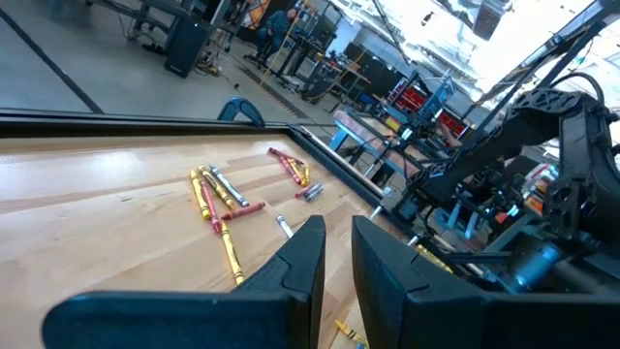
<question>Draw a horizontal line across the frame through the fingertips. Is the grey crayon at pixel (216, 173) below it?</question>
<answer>No.</answer>
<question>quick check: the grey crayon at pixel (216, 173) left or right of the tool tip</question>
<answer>Easy: left.</answer>
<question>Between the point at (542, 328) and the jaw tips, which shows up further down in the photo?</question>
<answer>In the photo, the point at (542, 328) appears further down.</answer>
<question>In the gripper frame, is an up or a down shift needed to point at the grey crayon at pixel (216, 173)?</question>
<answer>The gripper should go down.</answer>
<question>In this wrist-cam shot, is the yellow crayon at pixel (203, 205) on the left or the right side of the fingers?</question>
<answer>Pretty sure it's left.</answer>
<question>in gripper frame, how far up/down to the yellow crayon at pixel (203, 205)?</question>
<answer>Shift 109 mm down.</answer>
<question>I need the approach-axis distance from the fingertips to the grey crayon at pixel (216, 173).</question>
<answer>I'd say 337 mm.</answer>
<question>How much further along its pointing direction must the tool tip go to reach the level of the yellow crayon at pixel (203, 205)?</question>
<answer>About 255 mm.</answer>
